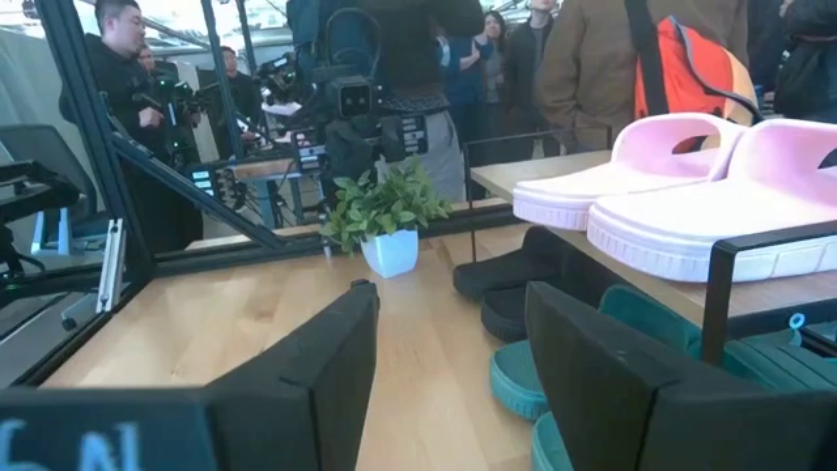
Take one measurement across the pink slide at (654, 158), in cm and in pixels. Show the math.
Physical span ≈ 16.1 cm
Endpoints: (515, 211), (740, 127)
Apparent span = √((740 − 515)² + (211 − 127)²) = 240 px
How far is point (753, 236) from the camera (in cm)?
17.9
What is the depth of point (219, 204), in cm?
65.8
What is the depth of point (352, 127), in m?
0.536
